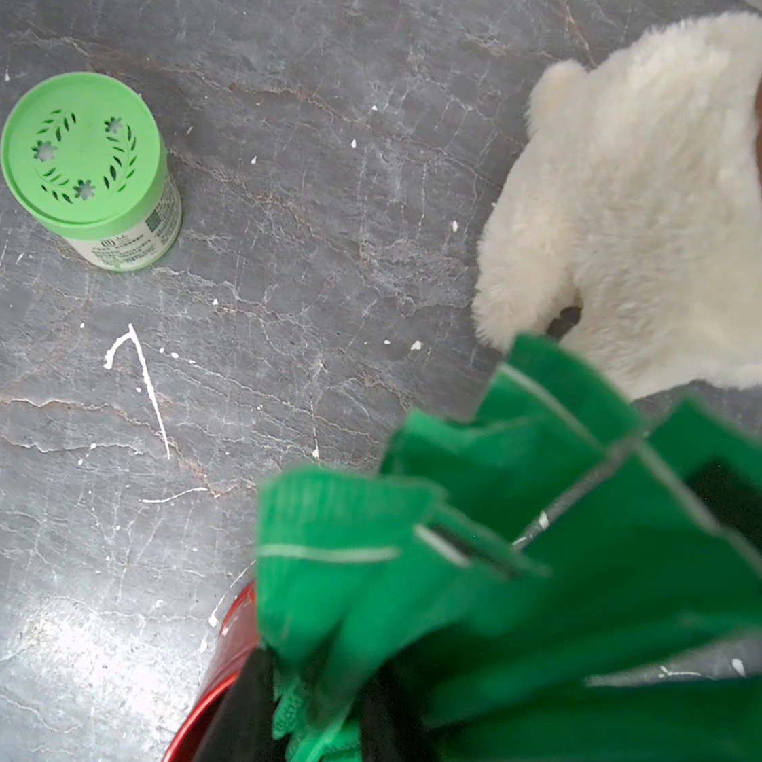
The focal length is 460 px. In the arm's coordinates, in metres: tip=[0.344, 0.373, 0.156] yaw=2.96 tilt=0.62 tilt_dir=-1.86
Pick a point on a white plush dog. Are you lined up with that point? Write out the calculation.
White plush dog: pixel (633, 227)
Spot straight below the gripper: (305, 558)
Error right in the image ≈ 0.118 m
Error up in the image ≈ 0.123 m
Image right, in the arm's axes = (cos(yaw), sin(yaw)) = (cos(2.96), sin(2.96)) = (-0.984, 0.181)
Image up, in the arm's axes = (-sin(yaw), cos(yaw)) = (-0.181, -0.984)
Move = error right × image right + error up × image up = 0.118 × (-0.984, 0.181) + 0.123 × (-0.181, -0.984) = (-0.138, -0.100) m
Target = tip + move = (0.344, 0.373) + (-0.138, -0.100) = (0.206, 0.273) m
Length of the move = √((-0.138)² + (-0.100)²) = 0.170 m
Lined up (within 0.02 m)? 0.170 ≥ 0.02, so no
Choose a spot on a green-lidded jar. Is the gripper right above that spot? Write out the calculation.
Green-lidded jar: pixel (85, 171)
Spot straight below the gripper: (305, 558)
Error right in the image ≈ -0.098 m
Error up in the image ≈ 0.159 m
Image right, in the arm's axes = (cos(yaw), sin(yaw)) = (cos(2.96), sin(2.96)) = (-0.984, 0.181)
Image up, in the arm's axes = (-sin(yaw), cos(yaw)) = (-0.181, -0.984)
Move = error right × image right + error up × image up = -0.098 × (-0.984, 0.181) + 0.159 × (-0.181, -0.984) = (0.068, -0.174) m
Target = tip + move = (0.344, 0.373) + (0.068, -0.174) = (0.412, 0.199) m
Length of the move = √(0.068² + (-0.174)²) = 0.187 m
Lined up (within 0.02 m)? 0.187 ≥ 0.02, so no
